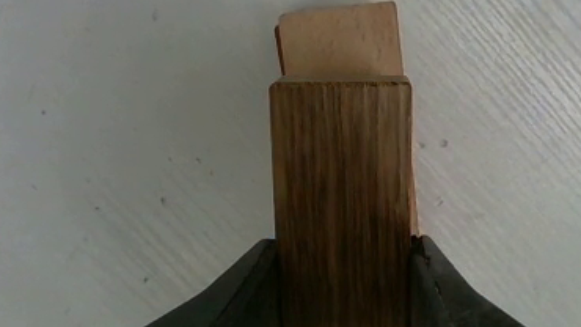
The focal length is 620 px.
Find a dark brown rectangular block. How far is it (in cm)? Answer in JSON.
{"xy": [339, 131], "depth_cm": 13.1}
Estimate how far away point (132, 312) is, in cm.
20.3
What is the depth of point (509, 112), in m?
0.187
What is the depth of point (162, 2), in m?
0.182
